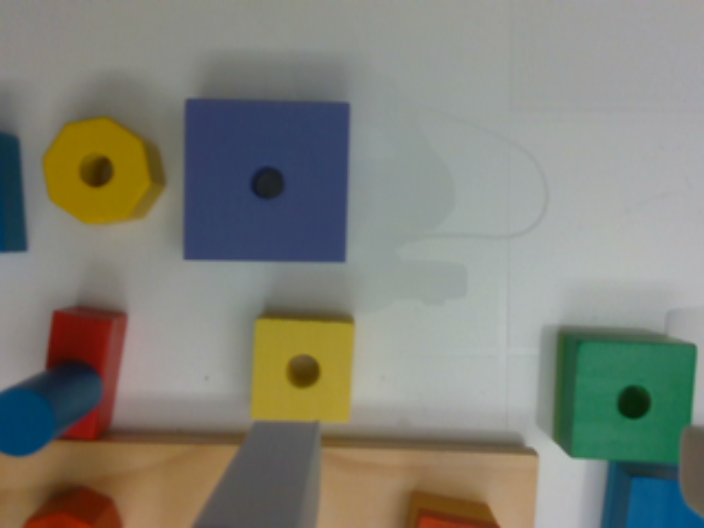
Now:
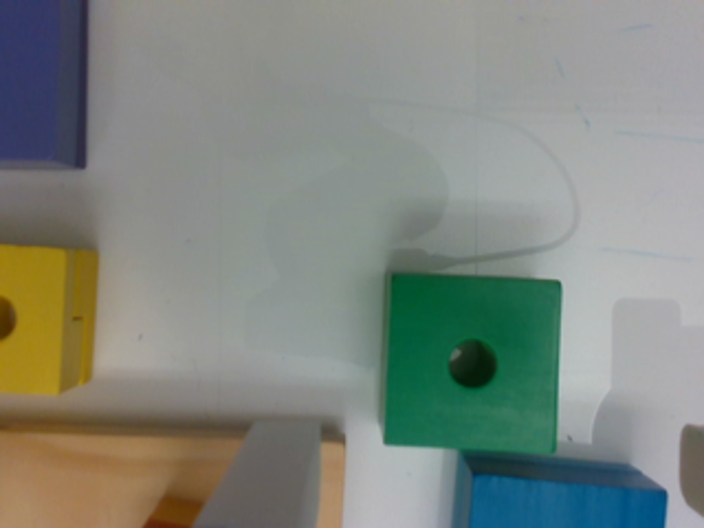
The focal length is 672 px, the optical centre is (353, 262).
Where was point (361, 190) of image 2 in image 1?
[540, 271]
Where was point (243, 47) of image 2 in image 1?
[455, 170]
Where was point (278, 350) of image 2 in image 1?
[480, 387]
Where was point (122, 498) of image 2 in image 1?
[383, 492]
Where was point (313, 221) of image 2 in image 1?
[505, 294]
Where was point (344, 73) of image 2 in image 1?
[528, 187]
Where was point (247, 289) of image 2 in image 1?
[458, 343]
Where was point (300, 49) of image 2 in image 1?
[496, 171]
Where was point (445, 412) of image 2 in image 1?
on the gripper
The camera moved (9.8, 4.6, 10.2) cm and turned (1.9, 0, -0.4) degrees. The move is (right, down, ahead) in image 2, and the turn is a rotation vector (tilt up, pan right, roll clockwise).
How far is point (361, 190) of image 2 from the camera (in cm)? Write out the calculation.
Match in image 1: (540, 271)
Lens distortion: small
With the camera's turn undone = (540, 271) rotated by (-1.9, 0, 0.4) degrees = (540, 295)
Shift in x = 540 - 361 = 179 px
Pixels from centre = 540 - 353 = 187 px
Depth = (focal length · move right - pixels from centre · move ahead) / shift = (672 · 9.8 - 187 · 10.2) / 179 = (6585.6 - 1907.4) / 179 = 4678.2 / 179 = 26.1 cm
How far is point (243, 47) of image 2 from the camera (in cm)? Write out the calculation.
Match in image 1: (455, 170)
Lens distortion: small
With the camera's turn undone = (455, 170) rotated by (-1.9, 0, 0.4) degrees = (455, 193)
Shift in x = 455 - 243 = 212 px
Pixels from centre = 455 - 353 = 102 px
Depth = (focal length · move right - pixels from centre · move ahead) / shift = (672 · 9.8 - 102 · 10.2) / 212 = (6585.6 - 1040.4) / 212 = 5545.2 / 212 = 26.2 cm
